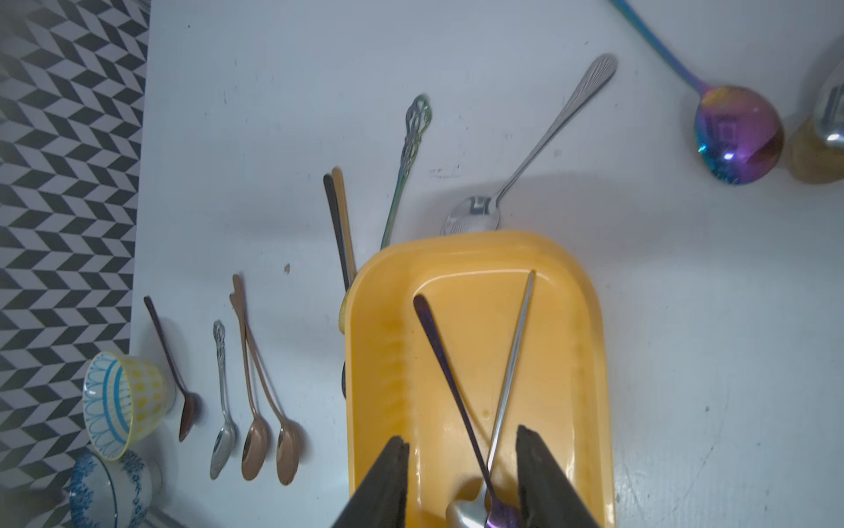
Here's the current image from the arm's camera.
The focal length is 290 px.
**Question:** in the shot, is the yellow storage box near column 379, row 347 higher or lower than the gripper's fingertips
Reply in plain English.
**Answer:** The yellow storage box near column 379, row 347 is higher in the shot.

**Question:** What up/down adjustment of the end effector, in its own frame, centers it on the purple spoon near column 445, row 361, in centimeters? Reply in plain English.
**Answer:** The up/down offset of the purple spoon near column 445, row 361 from the tool axis, in gripper coordinates, is 7.9 cm down.

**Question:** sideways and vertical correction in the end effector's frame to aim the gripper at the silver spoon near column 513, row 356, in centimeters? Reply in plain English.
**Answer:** Aligning the claw with the silver spoon near column 513, row 356 in the gripper frame takes 5.2 cm right and 6.3 cm down.

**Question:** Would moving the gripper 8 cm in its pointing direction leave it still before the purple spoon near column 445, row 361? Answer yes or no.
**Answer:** yes

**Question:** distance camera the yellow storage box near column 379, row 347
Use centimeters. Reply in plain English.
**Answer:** The yellow storage box appears at a camera distance of 23.0 cm.

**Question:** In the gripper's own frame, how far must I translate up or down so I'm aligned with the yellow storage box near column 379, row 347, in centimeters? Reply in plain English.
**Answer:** The gripper's vertical error to the yellow storage box near column 379, row 347, expressed in its own frame, is 6.1 cm down.

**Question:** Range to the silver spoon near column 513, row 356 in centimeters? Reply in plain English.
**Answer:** The image puts the silver spoon near column 513, row 356 at a depth of 22.4 cm.

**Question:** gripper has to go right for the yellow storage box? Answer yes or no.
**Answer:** no

